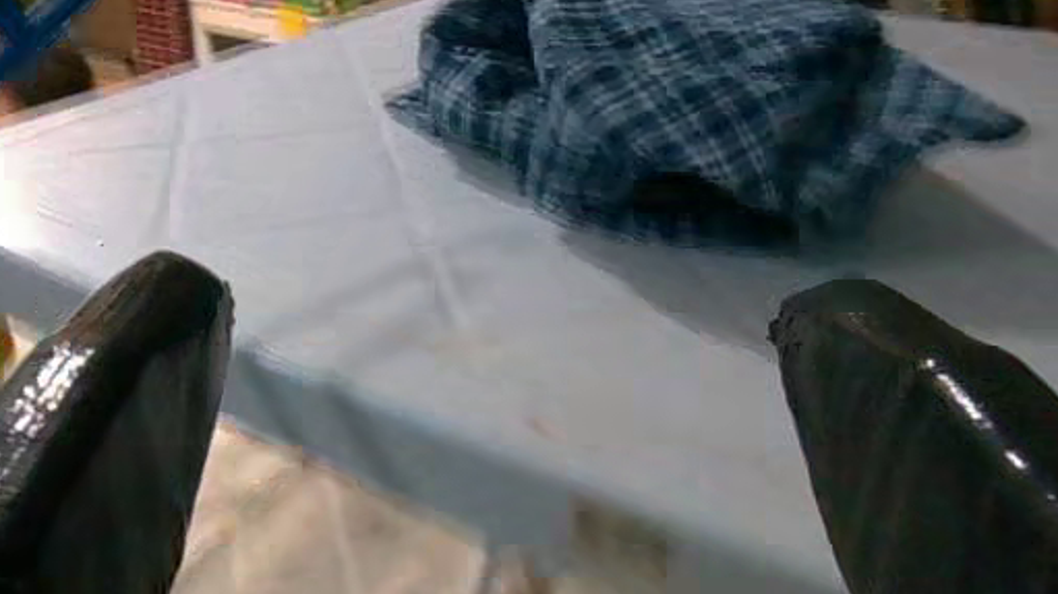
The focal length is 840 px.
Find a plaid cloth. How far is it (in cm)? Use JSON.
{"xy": [671, 98], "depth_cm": 32.7}
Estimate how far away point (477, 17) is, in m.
0.44
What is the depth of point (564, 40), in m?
0.36
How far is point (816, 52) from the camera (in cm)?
33.4
